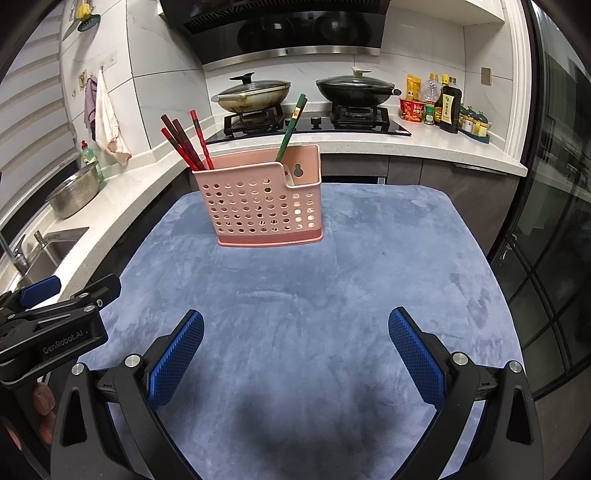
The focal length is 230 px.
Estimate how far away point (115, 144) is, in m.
0.574
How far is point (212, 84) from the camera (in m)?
0.947
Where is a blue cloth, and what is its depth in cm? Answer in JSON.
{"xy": [296, 384], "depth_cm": 21.8}
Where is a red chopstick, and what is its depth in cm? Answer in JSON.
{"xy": [165, 130], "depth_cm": 25.0}
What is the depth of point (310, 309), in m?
0.287
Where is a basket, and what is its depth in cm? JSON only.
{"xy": [253, 209], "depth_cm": 33.3}
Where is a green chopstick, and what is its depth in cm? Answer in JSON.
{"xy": [302, 99], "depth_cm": 26.2}
